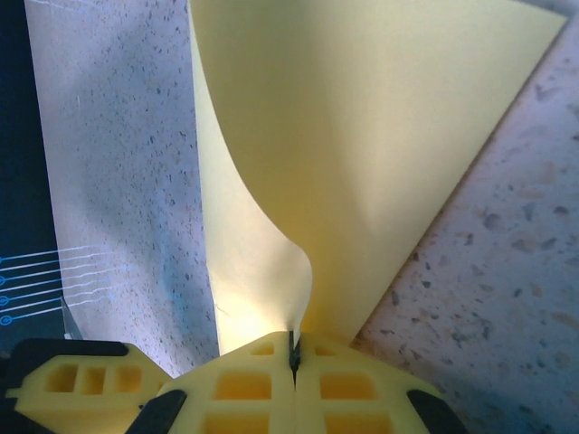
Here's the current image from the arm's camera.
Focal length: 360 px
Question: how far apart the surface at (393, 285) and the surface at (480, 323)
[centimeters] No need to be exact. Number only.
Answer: 2

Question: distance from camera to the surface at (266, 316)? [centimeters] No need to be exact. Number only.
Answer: 10

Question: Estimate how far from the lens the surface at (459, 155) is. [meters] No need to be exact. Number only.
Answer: 0.06

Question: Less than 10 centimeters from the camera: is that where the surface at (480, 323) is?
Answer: yes

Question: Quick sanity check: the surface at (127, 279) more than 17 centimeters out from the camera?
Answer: yes

